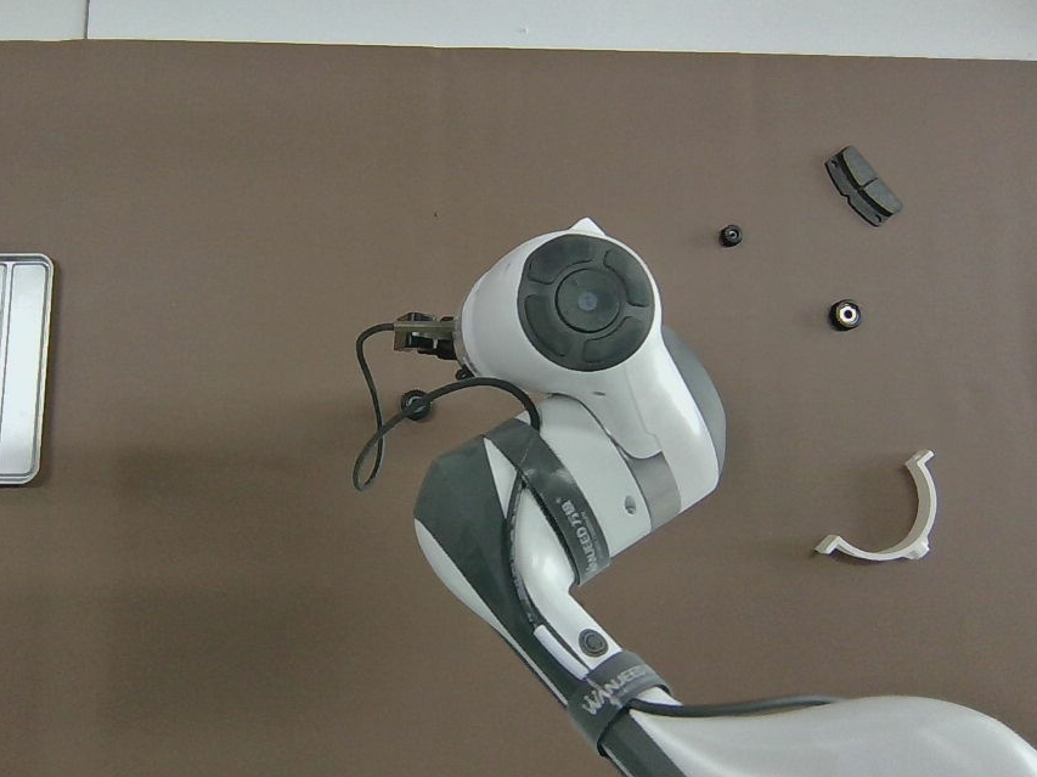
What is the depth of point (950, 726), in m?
0.343
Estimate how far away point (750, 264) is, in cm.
89.6
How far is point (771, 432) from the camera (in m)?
0.879
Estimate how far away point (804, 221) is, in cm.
90.0
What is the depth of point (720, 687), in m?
0.844
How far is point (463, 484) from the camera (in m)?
0.450
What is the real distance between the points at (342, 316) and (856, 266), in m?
0.555
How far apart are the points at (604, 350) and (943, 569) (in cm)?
66.3
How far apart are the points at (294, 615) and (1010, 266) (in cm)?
84.4
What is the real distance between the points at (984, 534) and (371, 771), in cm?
66.9
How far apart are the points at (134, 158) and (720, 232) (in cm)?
63.9
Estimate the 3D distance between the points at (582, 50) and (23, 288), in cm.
66.4
